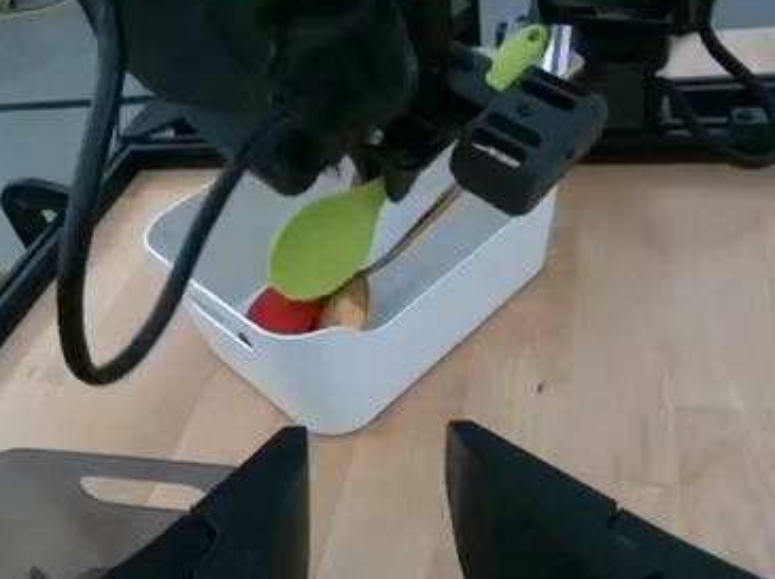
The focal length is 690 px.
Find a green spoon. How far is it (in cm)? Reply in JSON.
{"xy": [323, 240], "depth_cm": 33.0}
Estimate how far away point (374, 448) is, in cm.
32.9
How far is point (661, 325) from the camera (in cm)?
34.2
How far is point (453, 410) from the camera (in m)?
0.335
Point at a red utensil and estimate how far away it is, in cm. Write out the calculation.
Location: (285, 310)
Edge pixels: (251, 305), (317, 322)
Size in pixels = sqrt((317 - 251)^2 + (322 - 305)^2) = 68 px
Real size: about 3.8 cm
Distance from the camera = focal length * real size / size in pixels = 690 * 3.8 / 68 = 38.6 cm
